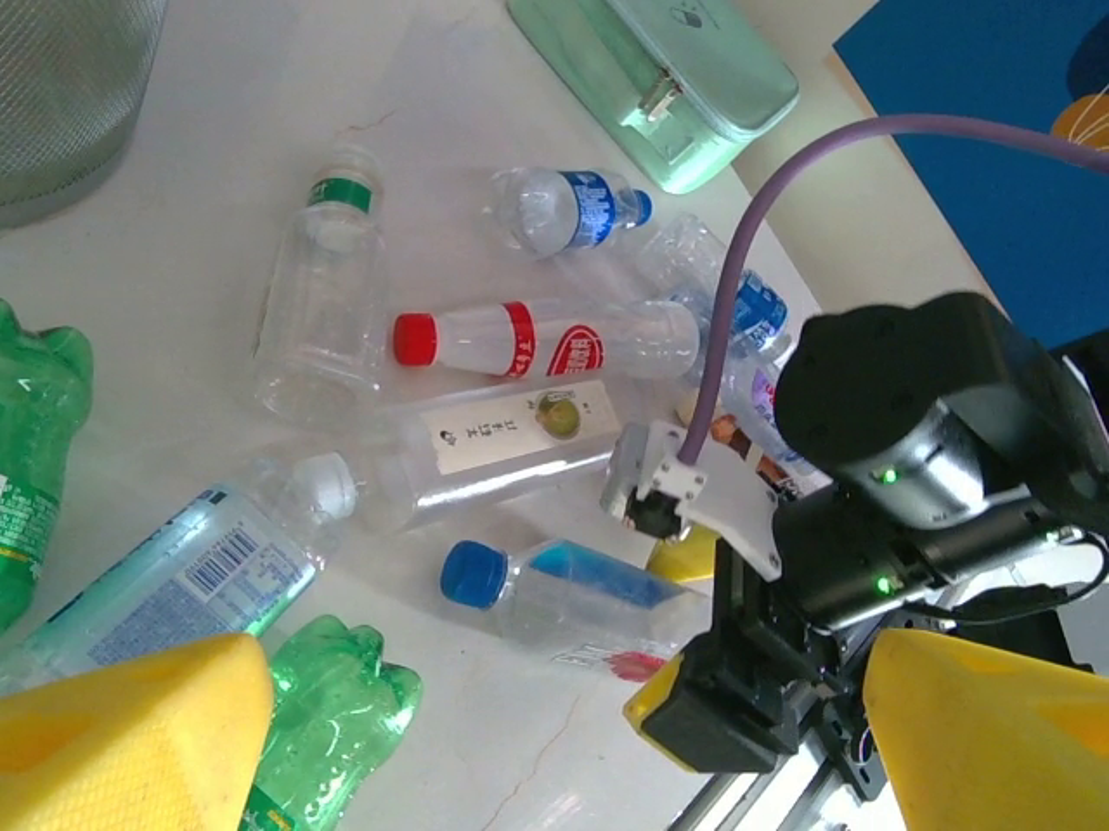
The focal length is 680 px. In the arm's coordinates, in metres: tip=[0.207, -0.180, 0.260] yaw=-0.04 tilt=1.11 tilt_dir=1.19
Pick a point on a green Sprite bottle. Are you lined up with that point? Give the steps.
Green Sprite bottle: at (44, 364)
Going straight down, the gripper lands at: (223, 777)
Gap right in the picture ~ -0.103 m
Gap up in the picture ~ 0.131 m
Picture right, in the arm's axes = (cos(yaw), sin(yaw)) = (cos(-0.04), sin(-0.04)) = (0.999, -0.040)
Picture up, in the arm's axes = (-sin(yaw), cos(yaw)) = (0.040, 0.999)
Move = gap right * picture right + gap up * picture up = -0.103 * (0.999, -0.040) + 0.131 * (0.040, 0.999) = (-0.098, 0.135) m
New position = tip + move = (0.207, -0.180) + (-0.098, 0.135) = (0.109, -0.045) m
Distance to move = sqrt((-0.098)**2 + 0.135**2) = 0.167 m
Lined up (within 0.02 m)? 0.167 >= 0.02, so no
